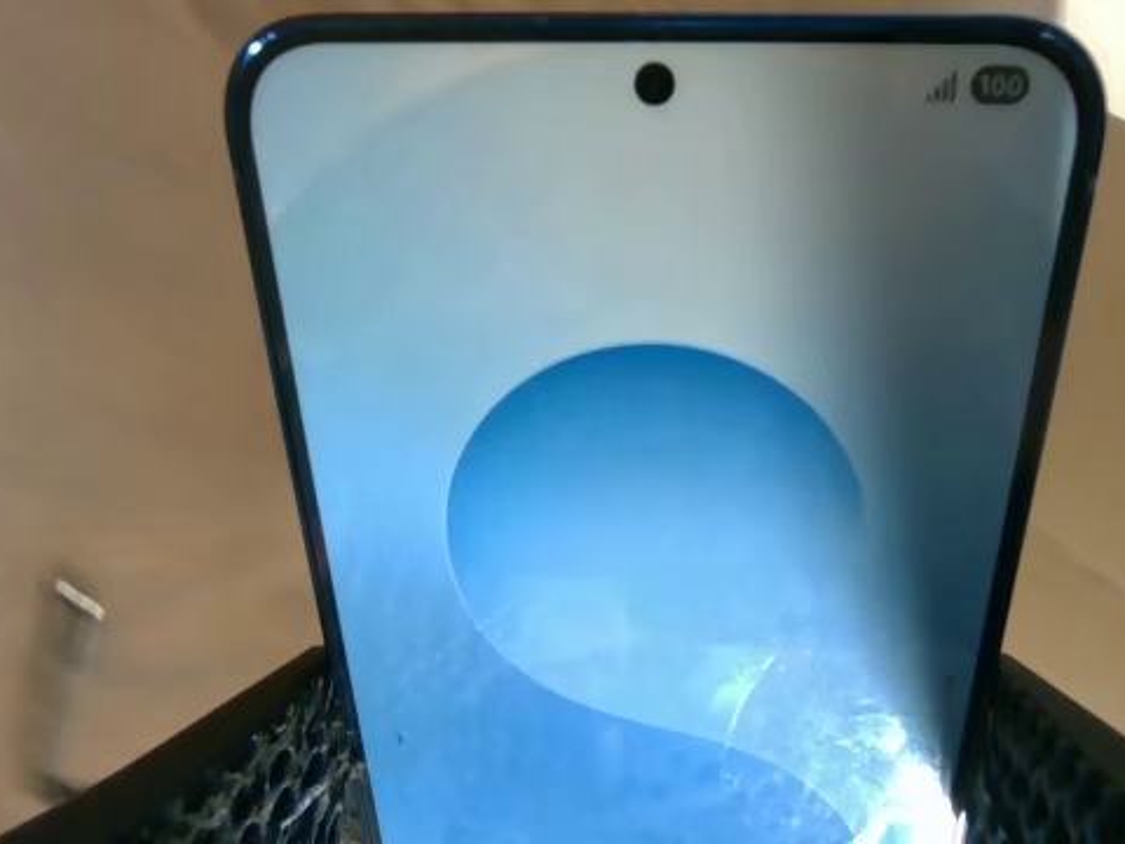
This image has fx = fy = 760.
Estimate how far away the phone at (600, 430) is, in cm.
7.6
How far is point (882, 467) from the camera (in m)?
0.078
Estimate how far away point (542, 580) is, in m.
0.083
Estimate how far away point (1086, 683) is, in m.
0.816
